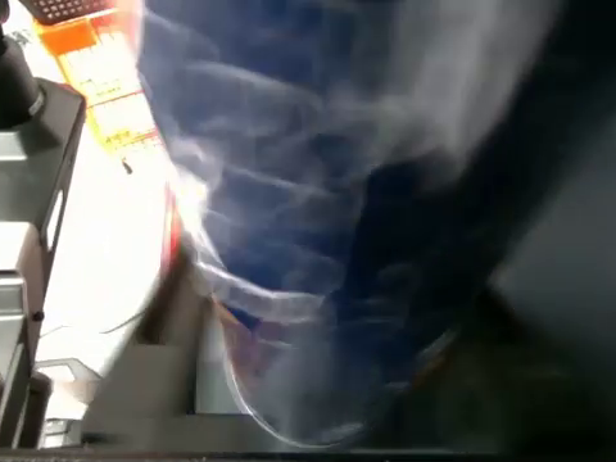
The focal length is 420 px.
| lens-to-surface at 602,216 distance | 22.5 centimetres |
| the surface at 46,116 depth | 42.9 centimetres |
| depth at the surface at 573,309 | 19.2 centimetres |
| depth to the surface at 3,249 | 33.6 centimetres |
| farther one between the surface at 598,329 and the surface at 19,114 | The surface at 19,114 |
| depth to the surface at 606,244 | 21.6 centimetres |
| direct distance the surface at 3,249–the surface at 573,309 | 39.9 centimetres |
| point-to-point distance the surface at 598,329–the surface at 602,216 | 6.6 centimetres |
